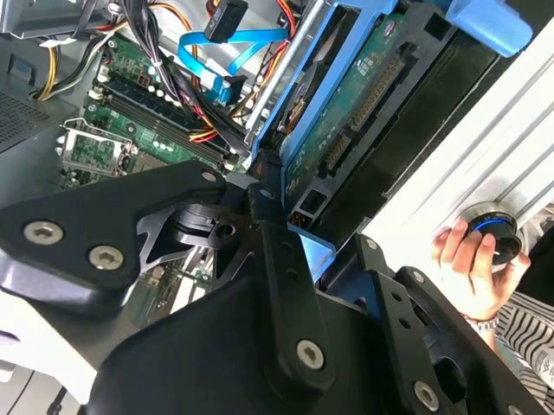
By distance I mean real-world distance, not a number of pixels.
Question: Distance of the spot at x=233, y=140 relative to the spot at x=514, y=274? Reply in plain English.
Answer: The vector from the spot at x=514, y=274 to the spot at x=233, y=140 has a length of 382 mm.

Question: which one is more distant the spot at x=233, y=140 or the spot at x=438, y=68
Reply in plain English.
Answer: As for the spot at x=233, y=140 and the spot at x=438, y=68, the farther away is the spot at x=233, y=140.

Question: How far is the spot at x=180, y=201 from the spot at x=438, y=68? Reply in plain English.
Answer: The 3D distance between the spot at x=180, y=201 and the spot at x=438, y=68 comes to 82 mm.

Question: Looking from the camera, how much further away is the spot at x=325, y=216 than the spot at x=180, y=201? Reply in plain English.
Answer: Taking the spot at x=180, y=201 as the reference, the spot at x=325, y=216 is farther away by 30 mm.

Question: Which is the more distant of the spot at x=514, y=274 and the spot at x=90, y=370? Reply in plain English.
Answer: Of the spot at x=514, y=274 and the spot at x=90, y=370, the more distant from the viewpoint is the spot at x=514, y=274.

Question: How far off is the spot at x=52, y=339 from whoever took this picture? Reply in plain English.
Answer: The spot at x=52, y=339 lies at roughly 61 mm from the camera.

